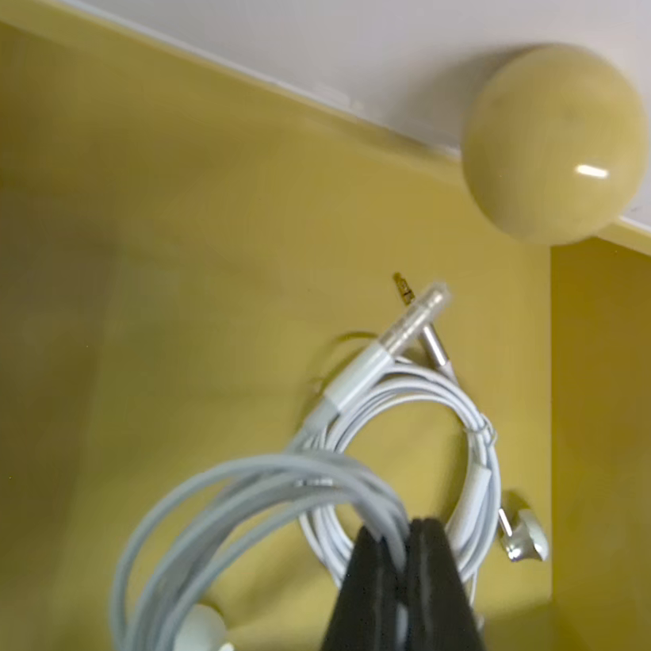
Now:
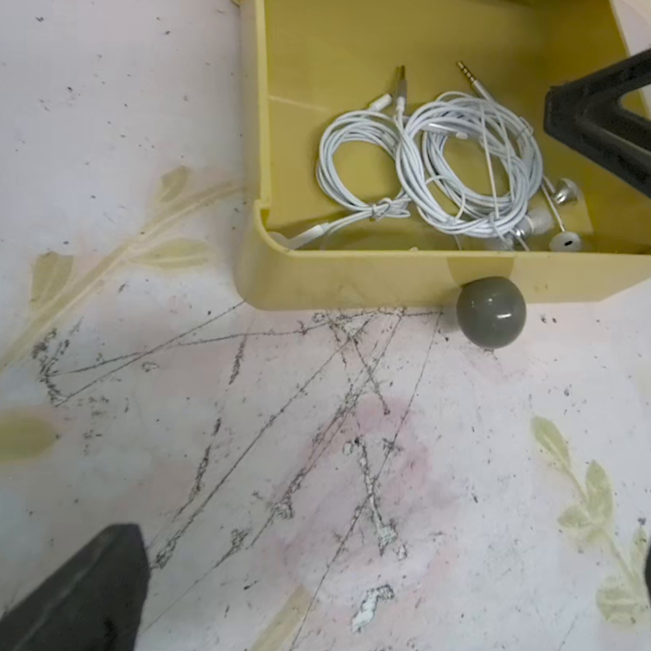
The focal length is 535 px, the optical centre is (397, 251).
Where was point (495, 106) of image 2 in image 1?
[446, 377]
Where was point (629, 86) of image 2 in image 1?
moved
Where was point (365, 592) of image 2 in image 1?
out of view
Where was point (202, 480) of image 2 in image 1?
out of view
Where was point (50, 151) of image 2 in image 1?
out of view
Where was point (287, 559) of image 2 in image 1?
out of view
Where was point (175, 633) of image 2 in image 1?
out of view
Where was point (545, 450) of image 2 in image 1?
out of view
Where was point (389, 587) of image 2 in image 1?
out of view
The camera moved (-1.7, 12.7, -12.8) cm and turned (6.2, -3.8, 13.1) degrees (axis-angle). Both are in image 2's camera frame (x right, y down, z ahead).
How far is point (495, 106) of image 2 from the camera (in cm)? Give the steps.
Match in image 1: (446, 377)
Lens distortion: small, but non-square pixels can throw off triangulation
Depth: about 29.8 cm
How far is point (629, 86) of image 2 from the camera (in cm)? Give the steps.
Match in image 1: it moved, so can't triangulate
Depth: about 18.0 cm
